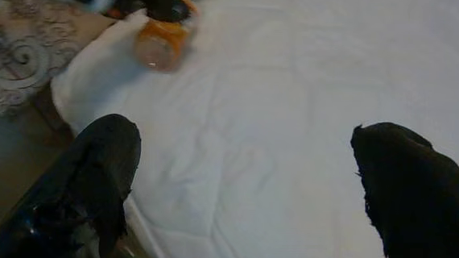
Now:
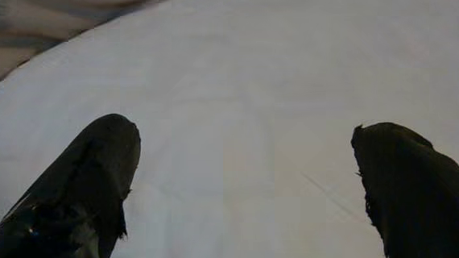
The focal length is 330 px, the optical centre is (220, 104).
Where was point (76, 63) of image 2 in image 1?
hidden
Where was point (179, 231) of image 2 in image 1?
[232, 166]
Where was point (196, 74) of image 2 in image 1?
[254, 45]
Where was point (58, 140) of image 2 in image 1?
[143, 90]
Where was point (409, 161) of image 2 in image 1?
on the gripper
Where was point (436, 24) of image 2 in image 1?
out of view
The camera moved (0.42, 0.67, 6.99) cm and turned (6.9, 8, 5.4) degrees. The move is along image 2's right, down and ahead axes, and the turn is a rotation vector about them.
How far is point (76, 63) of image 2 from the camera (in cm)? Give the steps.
Match in image 1: hidden, so can't triangulate
Depth by eye: about 36.8 cm
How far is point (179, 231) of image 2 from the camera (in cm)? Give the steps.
Match in image 1: (232, 166)
Lens distortion: small
With the camera's turn undone = (232, 166) rotated by (-6.9, -8, -5.4) degrees = (193, 209)
Parallax in y = 209 - 231 = -22 px
Pixels from centre = 209 - 104 = 105 px
Depth = (focal length * move down - pixels from centre * move ahead) / parallax = (330 * 0.67 - 105 * 6.99) / (-22) = (221.1 - 733.95) / (-22) = -512.85 / (-22) = 23.3 cm
